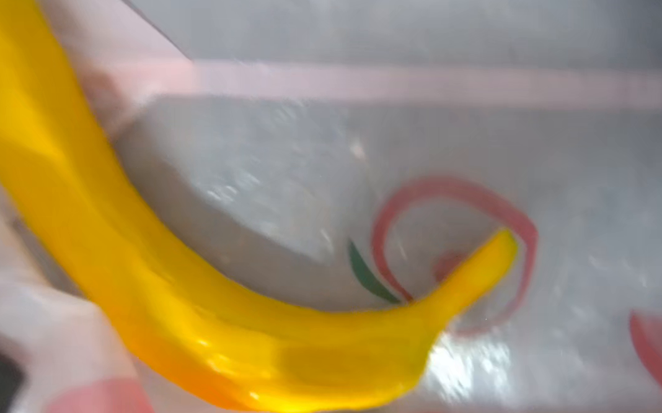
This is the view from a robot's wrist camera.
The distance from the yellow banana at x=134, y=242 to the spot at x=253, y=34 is 6.7 centimeters.
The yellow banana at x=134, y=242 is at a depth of 11.7 centimeters.
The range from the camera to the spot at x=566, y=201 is 12.2 centimeters.
